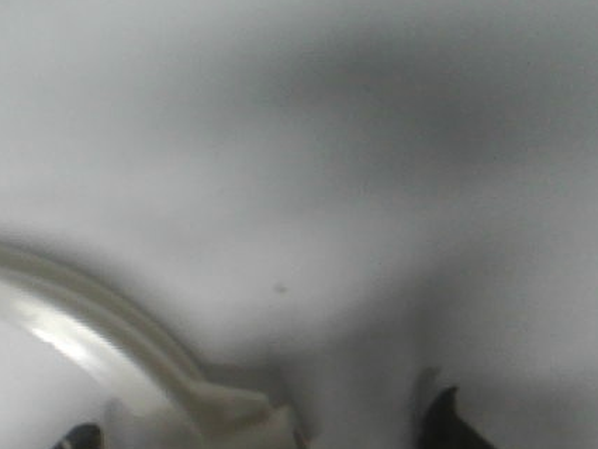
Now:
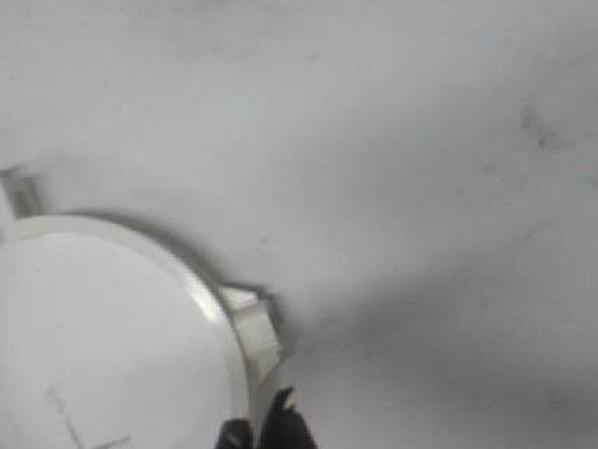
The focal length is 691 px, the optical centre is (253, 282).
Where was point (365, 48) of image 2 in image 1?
out of view
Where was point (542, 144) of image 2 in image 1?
out of view
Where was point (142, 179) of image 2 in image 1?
[40, 169]
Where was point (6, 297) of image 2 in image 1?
out of view
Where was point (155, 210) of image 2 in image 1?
[67, 230]
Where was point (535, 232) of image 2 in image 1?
out of view
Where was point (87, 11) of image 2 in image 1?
out of view
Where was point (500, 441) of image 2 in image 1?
out of view
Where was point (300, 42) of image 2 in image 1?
out of view
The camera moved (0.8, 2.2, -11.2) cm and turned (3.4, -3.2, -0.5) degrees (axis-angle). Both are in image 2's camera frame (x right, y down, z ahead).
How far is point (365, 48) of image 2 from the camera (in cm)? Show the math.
Match in image 1: out of view, so can't triangulate
Estimated depth ≈ 21.9 cm
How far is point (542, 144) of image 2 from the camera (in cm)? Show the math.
Match in image 1: out of view, so can't triangulate
Estimated depth ≈ 21.4 cm
